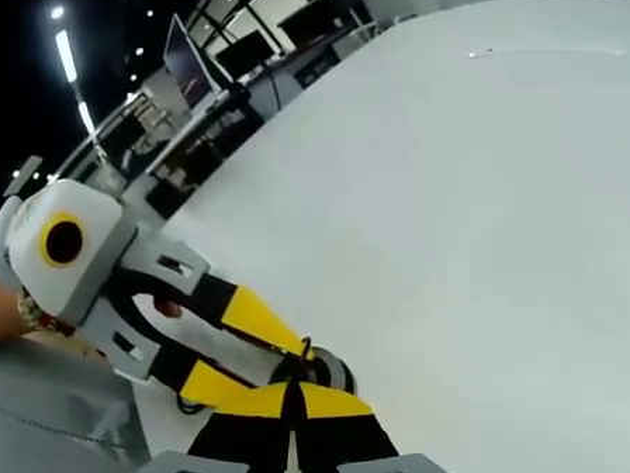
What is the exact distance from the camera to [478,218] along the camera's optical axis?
0.519 feet

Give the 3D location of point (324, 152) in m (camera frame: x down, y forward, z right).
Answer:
(-0.099, 0.342, 0.012)

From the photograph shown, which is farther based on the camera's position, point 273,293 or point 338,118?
point 338,118

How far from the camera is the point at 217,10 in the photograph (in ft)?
11.398

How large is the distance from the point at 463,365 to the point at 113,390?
319 millimetres

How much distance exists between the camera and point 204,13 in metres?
3.539

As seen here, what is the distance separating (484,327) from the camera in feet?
0.380

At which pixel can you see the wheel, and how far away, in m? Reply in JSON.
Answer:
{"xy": [325, 369], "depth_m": 0.129}

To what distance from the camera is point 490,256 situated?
138mm

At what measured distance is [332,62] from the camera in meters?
2.018

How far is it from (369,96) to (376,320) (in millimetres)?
361

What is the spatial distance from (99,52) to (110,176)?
92.96 inches

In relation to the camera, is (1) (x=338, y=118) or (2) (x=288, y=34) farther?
(2) (x=288, y=34)

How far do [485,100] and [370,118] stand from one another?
14.6cm

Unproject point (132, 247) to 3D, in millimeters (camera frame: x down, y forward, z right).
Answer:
(6, 157, -110)

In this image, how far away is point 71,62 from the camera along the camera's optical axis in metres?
1.971

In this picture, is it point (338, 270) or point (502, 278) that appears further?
point (338, 270)

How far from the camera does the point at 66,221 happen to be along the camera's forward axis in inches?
4.39
